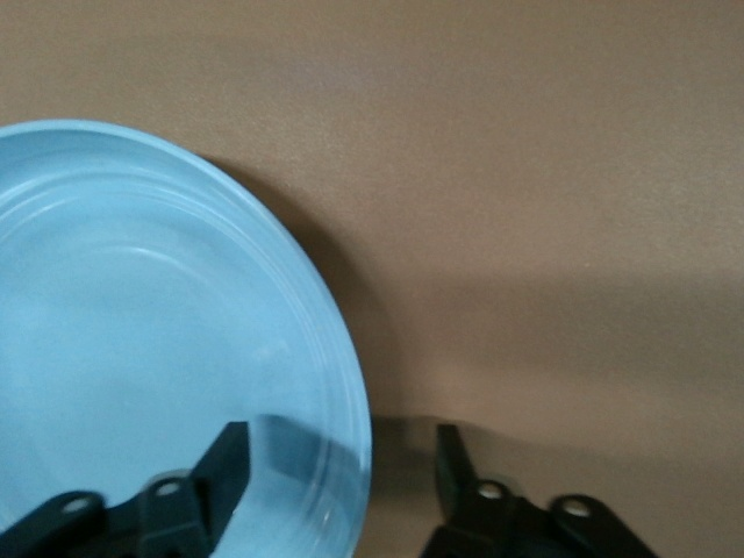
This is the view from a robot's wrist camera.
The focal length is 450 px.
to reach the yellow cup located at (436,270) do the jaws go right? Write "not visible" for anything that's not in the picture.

not visible

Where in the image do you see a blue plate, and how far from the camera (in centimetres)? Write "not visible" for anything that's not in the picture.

(140,348), 16 cm

